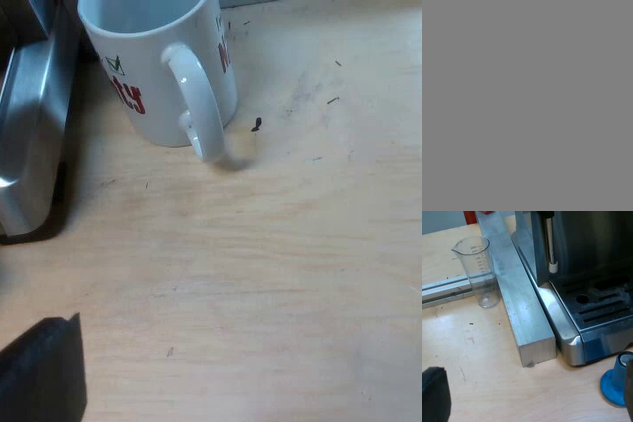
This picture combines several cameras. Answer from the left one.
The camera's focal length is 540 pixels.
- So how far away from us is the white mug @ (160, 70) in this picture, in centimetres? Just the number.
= 31.3
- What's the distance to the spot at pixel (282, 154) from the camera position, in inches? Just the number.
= 13.9
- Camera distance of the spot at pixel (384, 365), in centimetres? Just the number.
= 26.5
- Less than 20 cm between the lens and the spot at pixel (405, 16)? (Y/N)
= N
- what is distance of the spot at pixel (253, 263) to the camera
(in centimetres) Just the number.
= 31.3
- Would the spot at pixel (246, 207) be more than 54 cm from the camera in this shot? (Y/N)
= N
